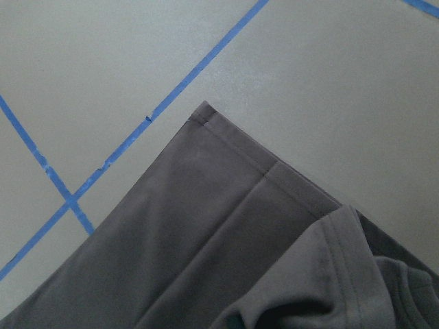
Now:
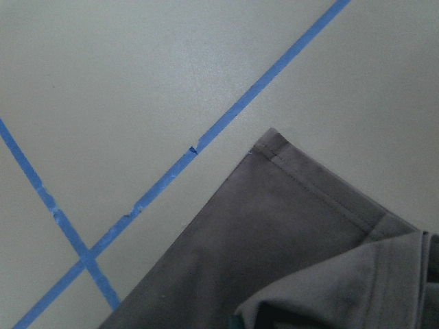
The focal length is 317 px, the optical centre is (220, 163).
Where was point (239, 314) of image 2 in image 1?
[174, 232]
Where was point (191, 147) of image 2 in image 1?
[147, 117]
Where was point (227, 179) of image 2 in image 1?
[172, 140]
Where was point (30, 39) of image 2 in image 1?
[23, 31]
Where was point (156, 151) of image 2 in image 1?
[121, 120]
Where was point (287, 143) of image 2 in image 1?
[215, 112]
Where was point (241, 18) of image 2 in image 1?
[189, 12]
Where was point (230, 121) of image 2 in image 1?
[176, 96]
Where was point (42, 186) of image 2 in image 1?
[37, 149]
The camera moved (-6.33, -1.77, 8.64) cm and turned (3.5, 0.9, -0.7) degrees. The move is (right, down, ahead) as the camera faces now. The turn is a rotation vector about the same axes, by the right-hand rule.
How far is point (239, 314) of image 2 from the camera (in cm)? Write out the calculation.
In image 1: (174, 232)
Lens distortion: small
Without the rotation = (174, 232) rotated by (-3.5, -0.9, 0.7) degrees = (167, 252)
Shift in x = 167 - 239 = -72 px
Pixels from centre = 167 - 220 = -53 px
Depth = (focal length * move right - pixels from centre * move ahead) / shift = (317 * (-6.33) - (-53) * 8.64) / (-72) = (-2006.61 - (-457.92)) / (-72) = -1548.69 / (-72) = 21.5 cm
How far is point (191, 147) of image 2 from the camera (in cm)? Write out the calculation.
In image 1: (147, 117)
Lens distortion: small
Without the rotation = (147, 117) rotated by (-3.5, -0.9, 0.7) degrees = (143, 136)
Shift in x = 143 - 191 = -48 px
Pixels from centre = 143 - 220 = -77 px
Depth = (focal length * move right - pixels from centre * move ahead) / shift = (317 * (-6.33) - (-77) * 8.64) / (-48) = (-2006.61 - (-665.28)) / (-48) = -1341.33 / (-48) = 27.9 cm
